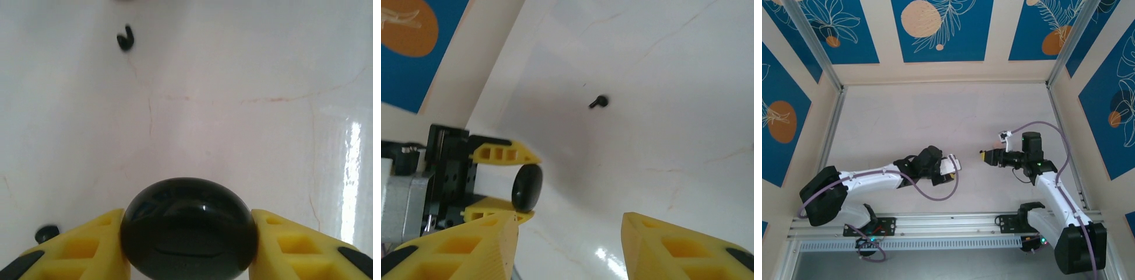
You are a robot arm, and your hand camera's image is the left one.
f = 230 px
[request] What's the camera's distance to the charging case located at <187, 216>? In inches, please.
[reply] About 2.7 inches
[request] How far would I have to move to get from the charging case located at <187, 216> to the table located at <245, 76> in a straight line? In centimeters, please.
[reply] About 15.9 centimeters
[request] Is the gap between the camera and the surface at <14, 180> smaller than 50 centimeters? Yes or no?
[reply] Yes
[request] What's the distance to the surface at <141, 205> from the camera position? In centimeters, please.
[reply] About 7.5 centimeters
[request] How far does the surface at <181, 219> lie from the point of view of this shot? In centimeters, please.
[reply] About 6.9 centimeters
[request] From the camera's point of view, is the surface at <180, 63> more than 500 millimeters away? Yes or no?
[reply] No
